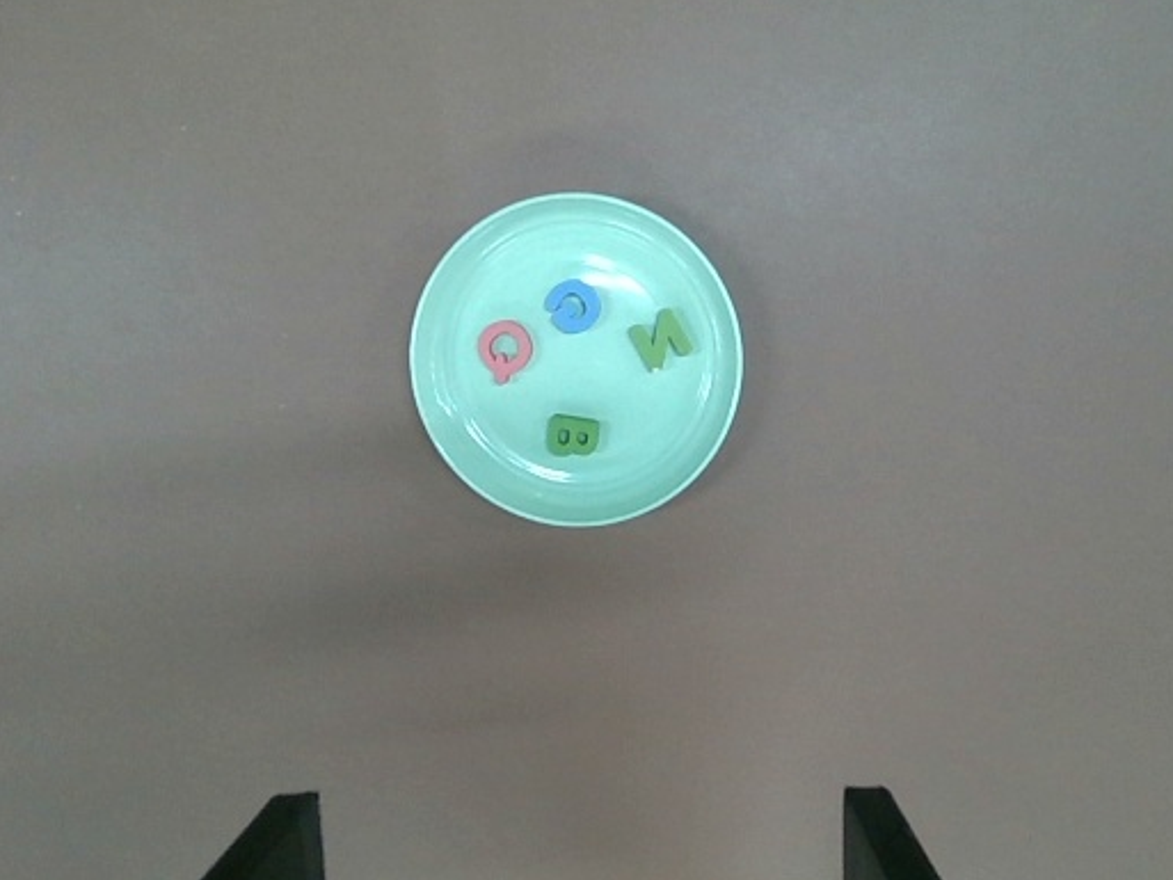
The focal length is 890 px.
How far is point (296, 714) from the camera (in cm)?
61.3
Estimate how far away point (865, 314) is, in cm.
53.9
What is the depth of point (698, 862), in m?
0.632
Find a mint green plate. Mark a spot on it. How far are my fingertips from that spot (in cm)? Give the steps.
Where the fingertips would meet: pixel (582, 805), depth ~ 16.4 cm
Mint green plate: pixel (577, 341), depth ~ 54.4 cm
Ahead = object depth - fingertip depth = 54.4 - 16.4 = 38.0 cm
Right of the fingertips ~ -2.8 cm
Down from the fingertips ~ -14.7 cm
Distance = sqrt(ahead**2 + right**2 + down**2) = sqrt(38.0**2 + (-2.8)**2 + (-14.7)**2) = 40.8 cm
